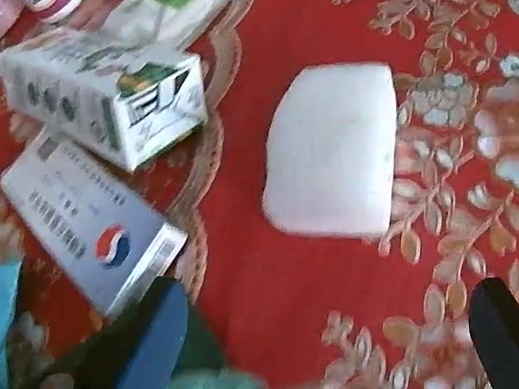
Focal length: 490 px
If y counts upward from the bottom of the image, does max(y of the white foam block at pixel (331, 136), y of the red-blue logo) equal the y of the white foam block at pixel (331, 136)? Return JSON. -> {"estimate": "yes"}
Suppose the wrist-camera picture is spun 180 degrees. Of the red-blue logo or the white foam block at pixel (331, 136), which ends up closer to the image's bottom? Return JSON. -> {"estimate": "the white foam block"}
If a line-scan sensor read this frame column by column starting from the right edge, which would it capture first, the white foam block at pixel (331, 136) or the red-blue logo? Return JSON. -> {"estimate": "the white foam block"}
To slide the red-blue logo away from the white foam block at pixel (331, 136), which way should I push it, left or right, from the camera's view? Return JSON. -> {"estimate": "left"}
